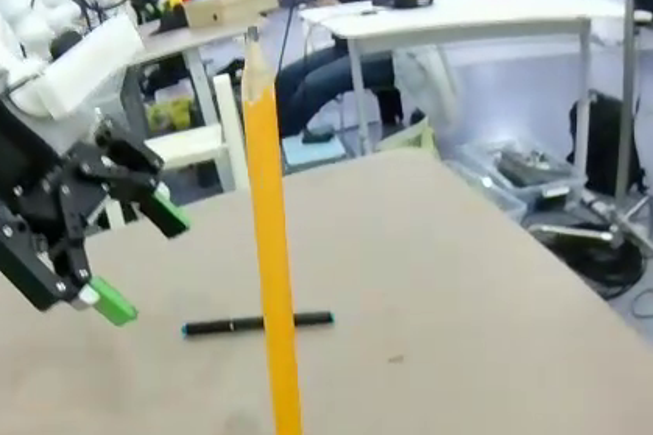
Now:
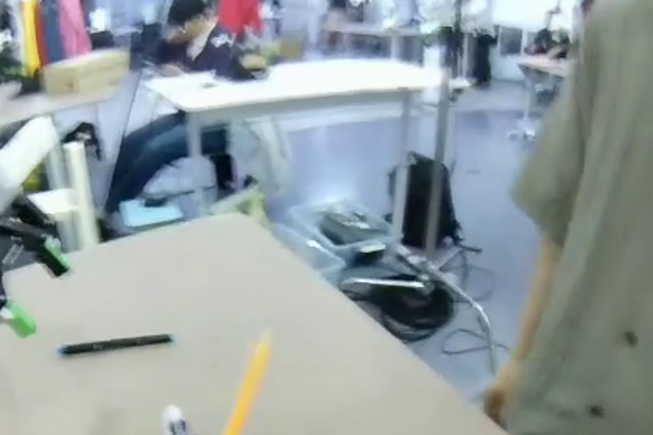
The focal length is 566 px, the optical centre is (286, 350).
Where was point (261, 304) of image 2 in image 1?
[454, 270]
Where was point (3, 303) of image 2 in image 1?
[86, 281]
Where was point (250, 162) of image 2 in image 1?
[418, 96]
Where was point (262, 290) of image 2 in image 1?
[455, 250]
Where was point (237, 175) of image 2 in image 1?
[405, 109]
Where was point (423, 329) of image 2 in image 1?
[614, 287]
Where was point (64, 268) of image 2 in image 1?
[184, 225]
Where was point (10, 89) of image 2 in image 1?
[151, 27]
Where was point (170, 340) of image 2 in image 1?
[330, 320]
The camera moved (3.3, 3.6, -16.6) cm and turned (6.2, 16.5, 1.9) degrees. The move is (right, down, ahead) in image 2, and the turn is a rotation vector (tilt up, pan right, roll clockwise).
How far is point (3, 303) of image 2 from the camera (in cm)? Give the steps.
Same point in image 1: (86, 281)
Lens distortion: too large to triangulate
Depth ≈ 44.5 cm
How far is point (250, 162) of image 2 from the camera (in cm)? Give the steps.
Same point in image 1: (418, 96)
Lens distortion: too large to triangulate
Depth ≈ 266.1 cm
